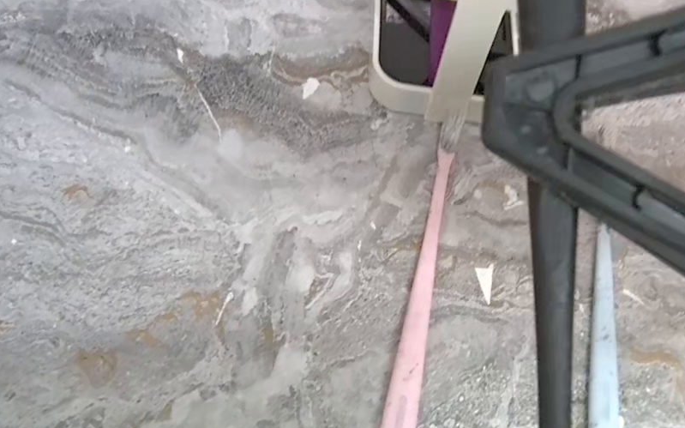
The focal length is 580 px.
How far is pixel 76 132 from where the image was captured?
306mm

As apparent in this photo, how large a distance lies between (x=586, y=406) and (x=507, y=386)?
0.041m

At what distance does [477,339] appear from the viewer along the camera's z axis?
27.0 centimetres

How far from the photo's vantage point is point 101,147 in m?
0.303

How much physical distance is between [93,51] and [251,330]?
0.150 meters

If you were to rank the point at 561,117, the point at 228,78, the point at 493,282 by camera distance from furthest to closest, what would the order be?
1. the point at 228,78
2. the point at 493,282
3. the point at 561,117

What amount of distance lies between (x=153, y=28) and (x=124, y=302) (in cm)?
13.3

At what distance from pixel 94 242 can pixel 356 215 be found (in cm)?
10.9

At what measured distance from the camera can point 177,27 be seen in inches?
13.10

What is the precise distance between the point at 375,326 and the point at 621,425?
0.424 ft

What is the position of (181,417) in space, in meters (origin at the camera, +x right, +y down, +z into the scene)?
(-0.061, 0.078, 0.255)

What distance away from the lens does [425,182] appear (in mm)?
304

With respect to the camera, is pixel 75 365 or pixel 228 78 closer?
pixel 75 365

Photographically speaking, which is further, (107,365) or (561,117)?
(107,365)

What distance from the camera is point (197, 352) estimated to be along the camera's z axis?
0.266 m

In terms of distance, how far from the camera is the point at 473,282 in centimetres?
28.2

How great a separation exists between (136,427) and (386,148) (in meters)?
0.161

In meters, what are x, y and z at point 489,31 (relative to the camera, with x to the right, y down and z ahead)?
(0.067, -0.076, 0.258)

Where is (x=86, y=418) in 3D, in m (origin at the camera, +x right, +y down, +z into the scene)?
(-0.094, 0.076, 0.255)

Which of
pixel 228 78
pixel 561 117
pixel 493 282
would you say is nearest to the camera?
pixel 561 117

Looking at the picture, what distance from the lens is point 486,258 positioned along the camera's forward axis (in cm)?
28.7

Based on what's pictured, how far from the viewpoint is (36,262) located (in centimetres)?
28.1

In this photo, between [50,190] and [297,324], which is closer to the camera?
[297,324]
